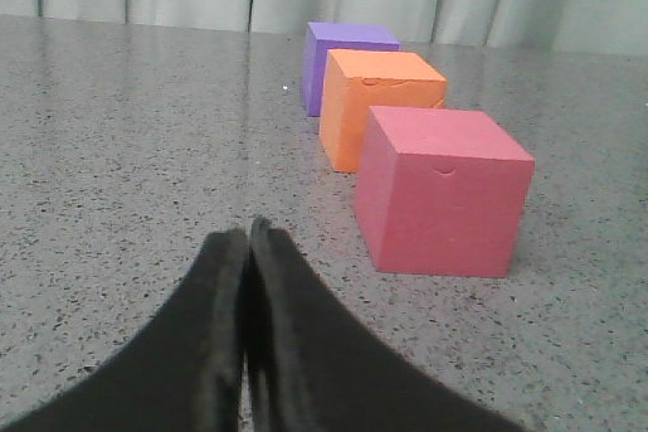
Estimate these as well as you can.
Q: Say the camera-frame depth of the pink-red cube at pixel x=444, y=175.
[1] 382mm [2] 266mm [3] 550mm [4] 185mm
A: 2
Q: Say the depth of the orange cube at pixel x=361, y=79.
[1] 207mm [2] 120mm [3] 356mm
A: 3
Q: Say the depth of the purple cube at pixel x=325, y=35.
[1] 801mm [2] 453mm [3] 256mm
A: 2
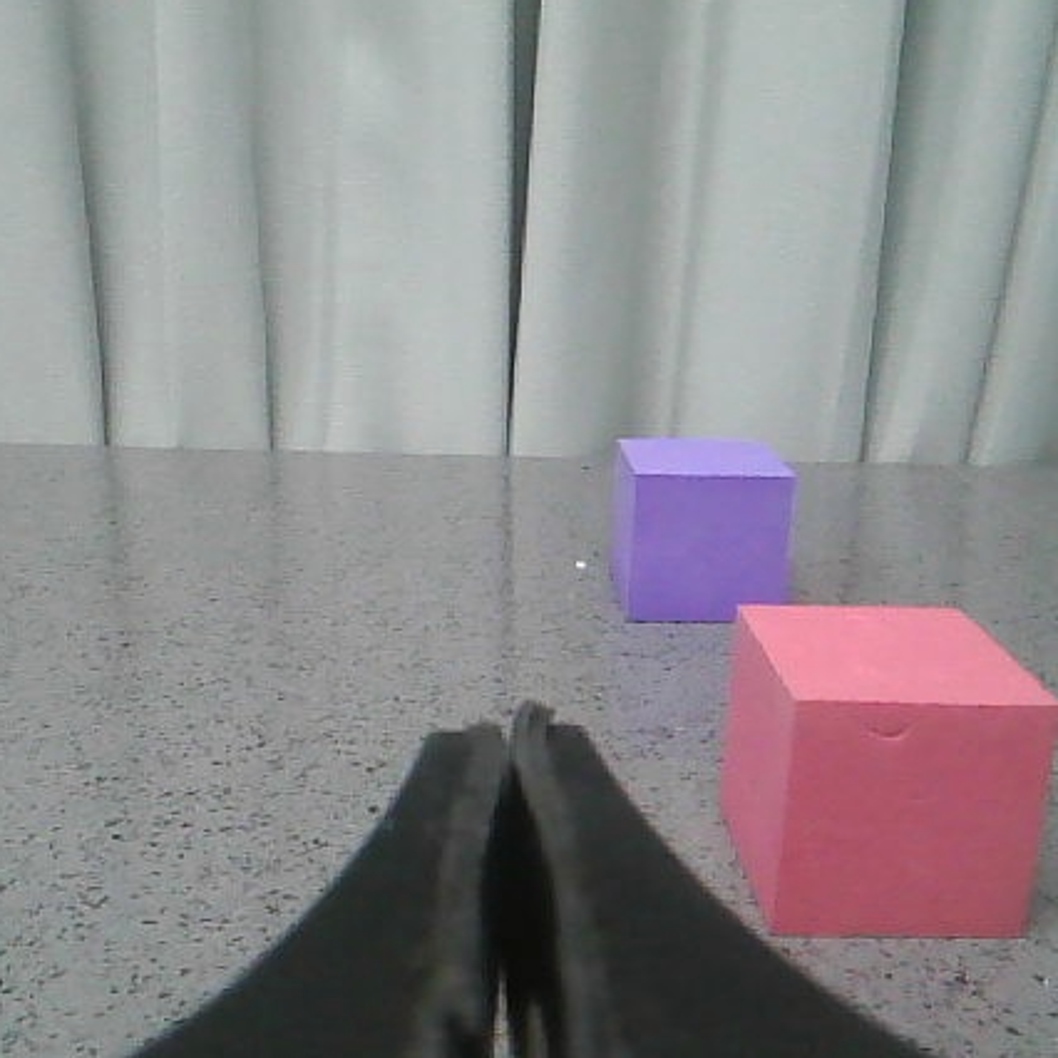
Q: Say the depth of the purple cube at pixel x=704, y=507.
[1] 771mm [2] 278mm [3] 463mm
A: 3
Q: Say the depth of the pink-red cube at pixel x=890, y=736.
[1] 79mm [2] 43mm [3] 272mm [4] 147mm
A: 3
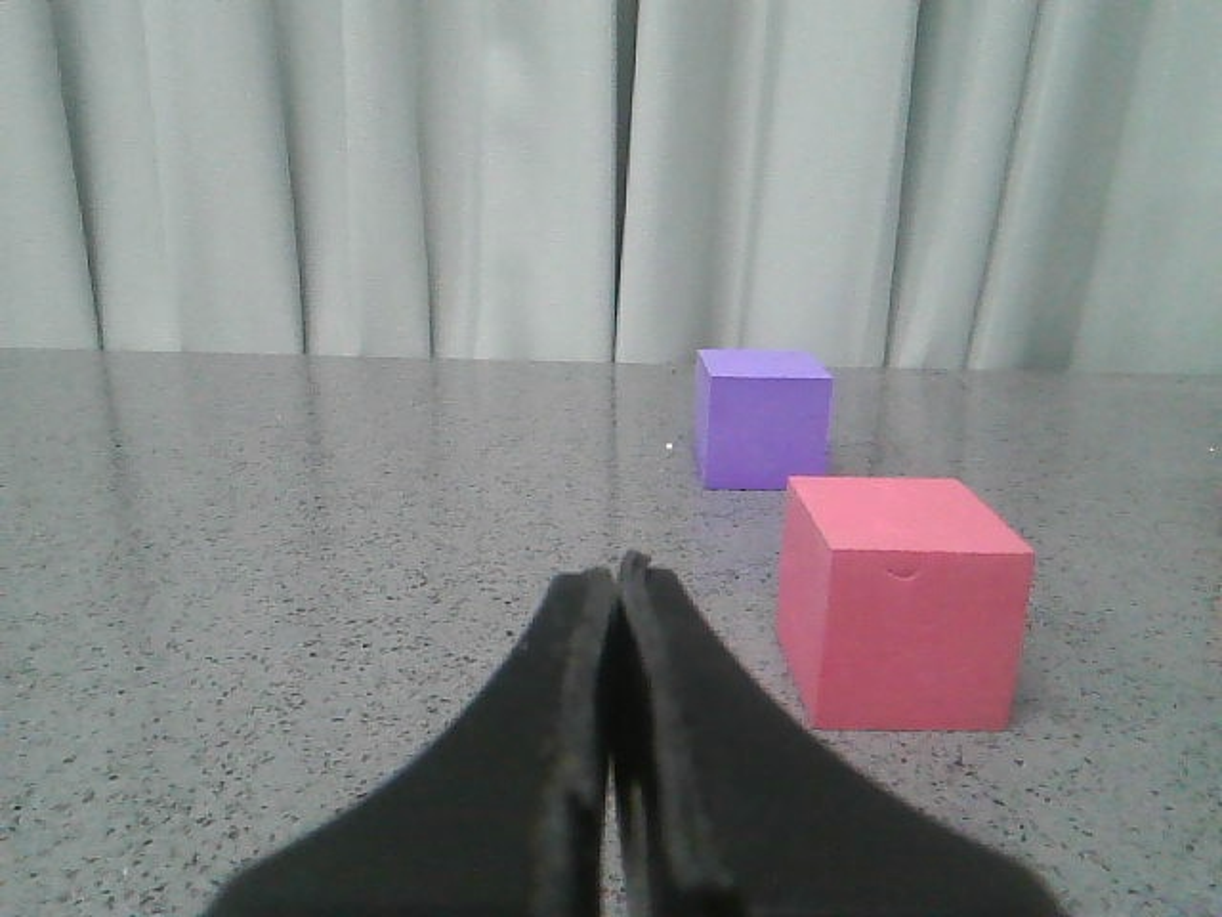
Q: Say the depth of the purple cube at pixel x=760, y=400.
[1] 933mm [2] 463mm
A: 2
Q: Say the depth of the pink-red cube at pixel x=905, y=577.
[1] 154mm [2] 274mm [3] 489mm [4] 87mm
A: 2
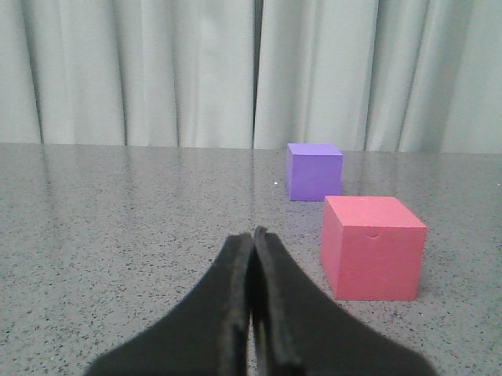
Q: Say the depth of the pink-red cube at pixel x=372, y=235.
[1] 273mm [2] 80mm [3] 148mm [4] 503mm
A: 1
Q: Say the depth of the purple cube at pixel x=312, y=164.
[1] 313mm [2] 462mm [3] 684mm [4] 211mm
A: 2
